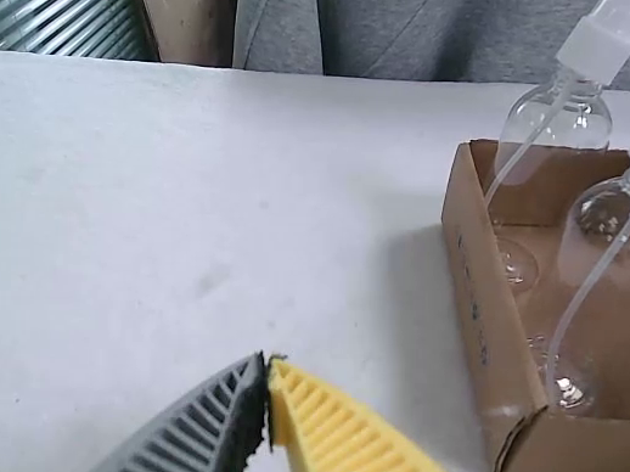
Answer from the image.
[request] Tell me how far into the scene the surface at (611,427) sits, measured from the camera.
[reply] 20.4 cm.
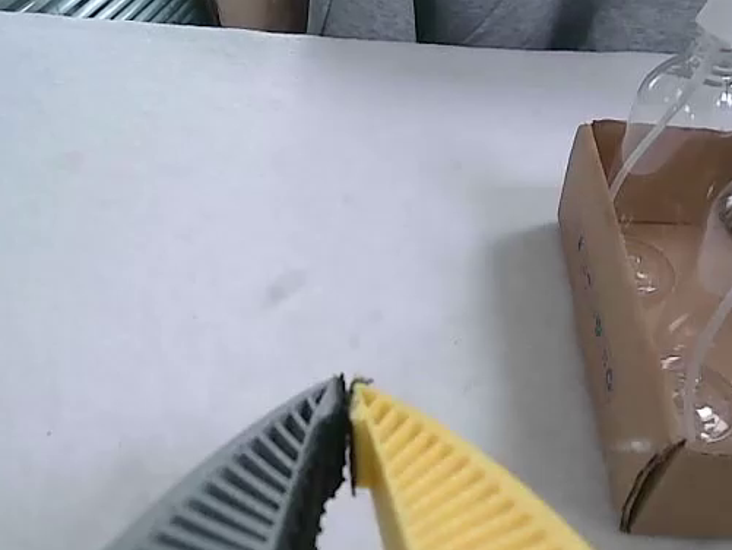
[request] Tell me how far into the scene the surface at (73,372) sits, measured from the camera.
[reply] 30.6 cm.
